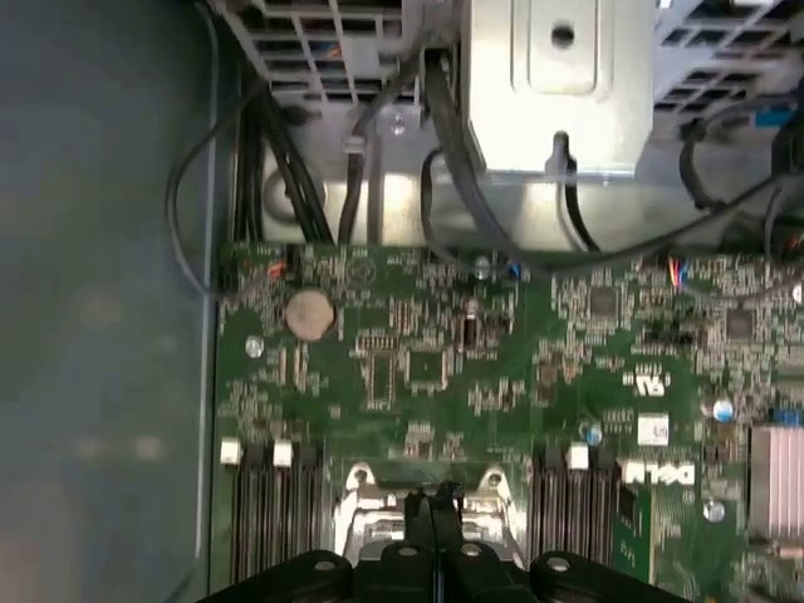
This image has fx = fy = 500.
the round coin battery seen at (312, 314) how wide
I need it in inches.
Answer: I'd put it at 0.8 in.
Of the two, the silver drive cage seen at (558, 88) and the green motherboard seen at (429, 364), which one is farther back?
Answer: the green motherboard
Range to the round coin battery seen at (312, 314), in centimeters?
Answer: Approximately 20.5 cm.
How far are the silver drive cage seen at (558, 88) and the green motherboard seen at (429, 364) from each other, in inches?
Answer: Looks like 4.7 in.
